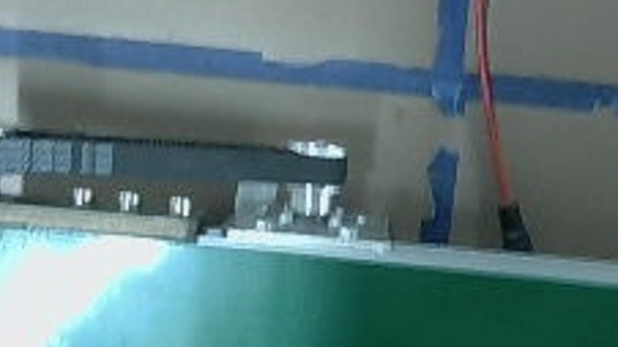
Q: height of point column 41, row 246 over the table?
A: 7.4 centimetres
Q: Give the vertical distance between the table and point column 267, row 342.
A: 7.5 centimetres
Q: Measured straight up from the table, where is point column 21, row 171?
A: 6.4 centimetres
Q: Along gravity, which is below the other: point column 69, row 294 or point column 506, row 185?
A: Point column 506, row 185
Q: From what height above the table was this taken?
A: 42.8 centimetres
